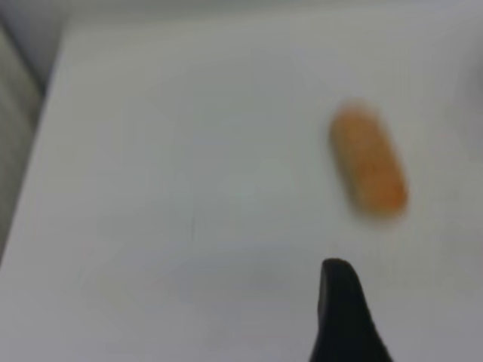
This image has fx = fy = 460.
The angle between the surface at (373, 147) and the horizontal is 9°.
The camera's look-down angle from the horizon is 55°.
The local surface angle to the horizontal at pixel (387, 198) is 19°.
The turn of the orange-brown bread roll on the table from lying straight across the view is 90°.
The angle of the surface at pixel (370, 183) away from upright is 73°.
